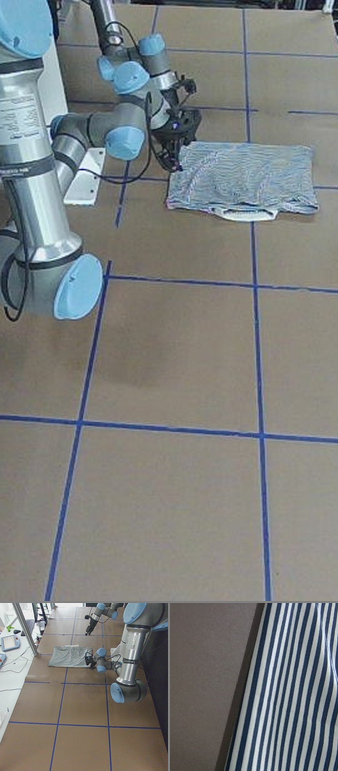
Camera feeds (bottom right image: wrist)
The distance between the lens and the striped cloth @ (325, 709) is 0.201 m.
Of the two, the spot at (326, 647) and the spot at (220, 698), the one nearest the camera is the spot at (220, 698).
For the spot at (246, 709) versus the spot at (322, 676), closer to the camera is the spot at (246, 709).
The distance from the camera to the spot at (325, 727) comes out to 0.199 m.
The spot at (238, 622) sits 0.186 m from the camera.
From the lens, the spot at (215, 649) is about 0.174 m away.
